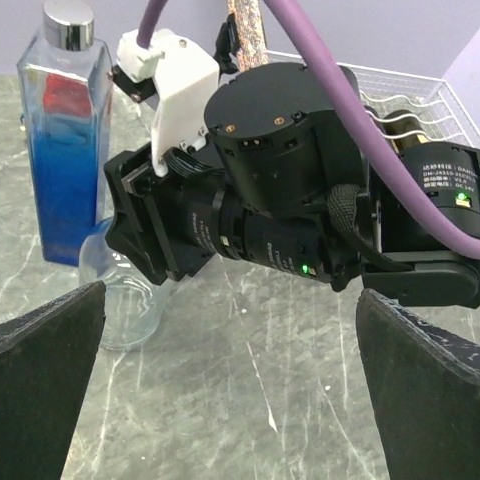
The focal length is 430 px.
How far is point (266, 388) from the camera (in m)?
0.517
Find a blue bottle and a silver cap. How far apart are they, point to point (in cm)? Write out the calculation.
Blue bottle: at (64, 62), depth ≈ 31.1 cm
Silver cap: at (70, 35), depth ≈ 29.9 cm
Offset in the image plane ≈ 1.7 cm
Depth offset = 31.1 - 29.9 = 1.2 cm
Total distance = √(offset in the image plane² + depth offset²) = √(1.7² + 1.2²) = 2.1 cm
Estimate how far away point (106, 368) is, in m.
0.474
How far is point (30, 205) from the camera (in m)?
0.554
